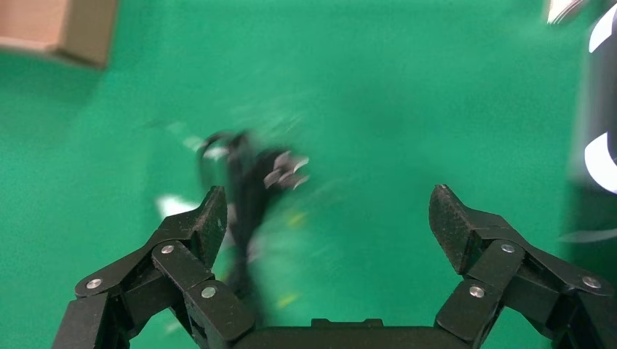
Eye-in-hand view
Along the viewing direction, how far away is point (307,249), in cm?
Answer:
Its depth is about 26.5 centimetres.
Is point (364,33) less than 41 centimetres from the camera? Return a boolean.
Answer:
True
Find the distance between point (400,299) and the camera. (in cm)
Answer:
Its depth is about 25.1 centimetres.
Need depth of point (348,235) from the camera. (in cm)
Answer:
Somewhere near 26.0 centimetres.
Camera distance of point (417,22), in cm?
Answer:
The depth is 26.2 centimetres.
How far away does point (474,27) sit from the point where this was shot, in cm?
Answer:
It's about 25.5 centimetres away.
